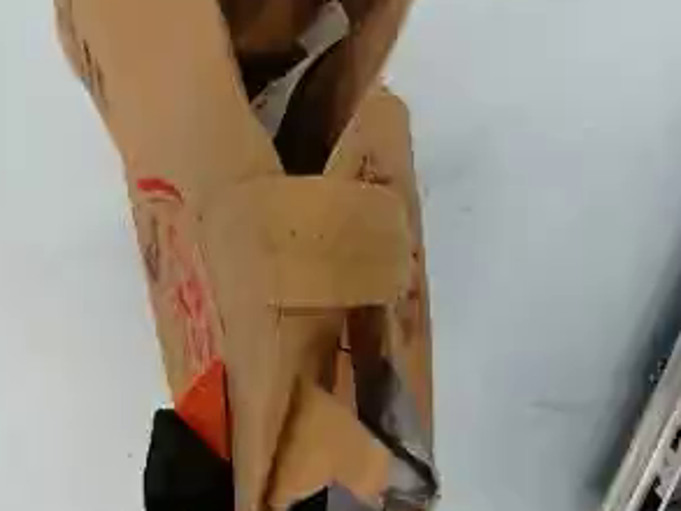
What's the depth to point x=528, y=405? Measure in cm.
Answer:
Looks like 59 centimetres.
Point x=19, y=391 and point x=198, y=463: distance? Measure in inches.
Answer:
roughly 19 inches
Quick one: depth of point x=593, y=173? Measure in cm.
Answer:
The depth is 54 centimetres.
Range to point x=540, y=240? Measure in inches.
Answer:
Roughly 22 inches from the viewpoint.
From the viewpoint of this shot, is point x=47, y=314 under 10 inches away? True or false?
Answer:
False.
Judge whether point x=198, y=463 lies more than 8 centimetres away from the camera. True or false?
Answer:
True.
